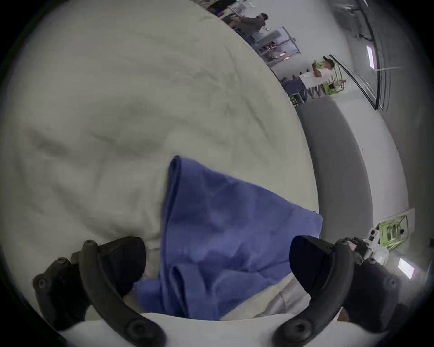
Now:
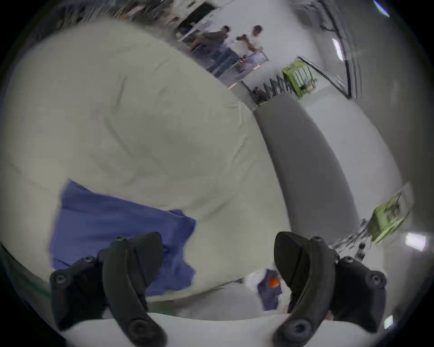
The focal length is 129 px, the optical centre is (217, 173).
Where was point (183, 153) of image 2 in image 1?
[288, 150]
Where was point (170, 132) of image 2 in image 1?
[279, 126]
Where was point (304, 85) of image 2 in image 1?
[333, 84]
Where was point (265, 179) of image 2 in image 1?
[312, 177]
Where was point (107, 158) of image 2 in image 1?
[260, 148]
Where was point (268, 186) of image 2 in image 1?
[313, 184]
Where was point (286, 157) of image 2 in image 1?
[325, 159]
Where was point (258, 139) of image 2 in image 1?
[304, 137]
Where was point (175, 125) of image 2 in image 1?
[279, 119]
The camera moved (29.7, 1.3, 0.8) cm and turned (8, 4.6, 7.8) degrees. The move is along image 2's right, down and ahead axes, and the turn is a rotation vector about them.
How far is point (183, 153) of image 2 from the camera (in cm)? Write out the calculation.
In image 1: (288, 150)
Lens distortion: too large to triangulate
Depth ≈ 38.9 cm
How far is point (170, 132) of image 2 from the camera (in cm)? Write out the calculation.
In image 1: (279, 126)
Lens distortion: too large to triangulate
Depth ≈ 38.0 cm
